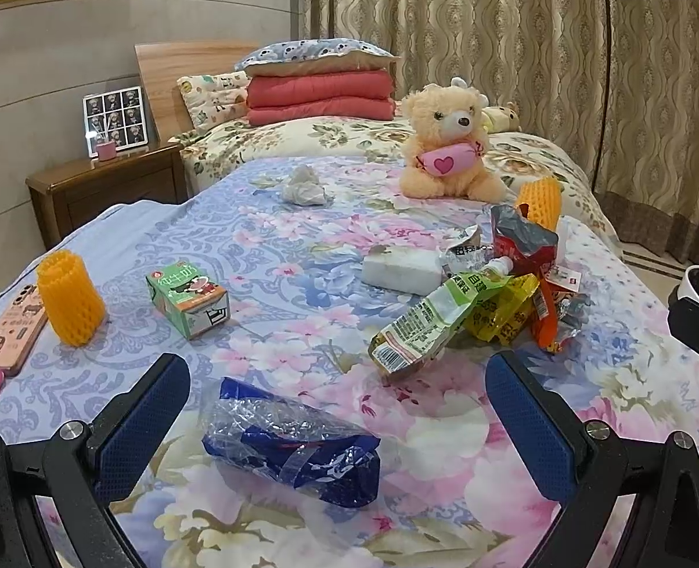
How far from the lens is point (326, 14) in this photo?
68.63 inches

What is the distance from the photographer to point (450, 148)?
20.86 inches

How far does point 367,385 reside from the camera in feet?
0.820

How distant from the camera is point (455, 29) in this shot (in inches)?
59.81

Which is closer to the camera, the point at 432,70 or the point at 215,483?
the point at 215,483

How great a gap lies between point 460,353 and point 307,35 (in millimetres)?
2298

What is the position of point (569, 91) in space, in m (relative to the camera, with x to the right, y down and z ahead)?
(1.160, -0.957, 1.397)

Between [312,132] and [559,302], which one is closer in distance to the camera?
[559,302]

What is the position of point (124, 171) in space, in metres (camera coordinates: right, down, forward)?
(-0.730, -0.351, 0.956)

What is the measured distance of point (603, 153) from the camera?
1443 millimetres

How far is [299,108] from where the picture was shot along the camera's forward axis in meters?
1.198

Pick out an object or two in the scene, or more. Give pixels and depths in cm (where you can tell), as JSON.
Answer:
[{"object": "orange foam net", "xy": [69, 298]}, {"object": "crumpled tissue", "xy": [302, 186], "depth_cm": 54.8}, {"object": "teddy bear", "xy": [449, 143], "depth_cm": 53.5}, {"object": "phone", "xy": [9, 329]}, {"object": "nightstand", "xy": [108, 186], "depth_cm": 92.3}, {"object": "green carton", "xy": [186, 298], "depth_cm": 28.6}]

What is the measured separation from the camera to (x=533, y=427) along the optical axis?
0.079m

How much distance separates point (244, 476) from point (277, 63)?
132.2 cm

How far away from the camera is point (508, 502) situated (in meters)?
0.167

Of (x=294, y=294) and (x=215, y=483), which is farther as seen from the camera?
(x=294, y=294)

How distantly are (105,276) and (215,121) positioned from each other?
1.201m

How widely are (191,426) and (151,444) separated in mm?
150
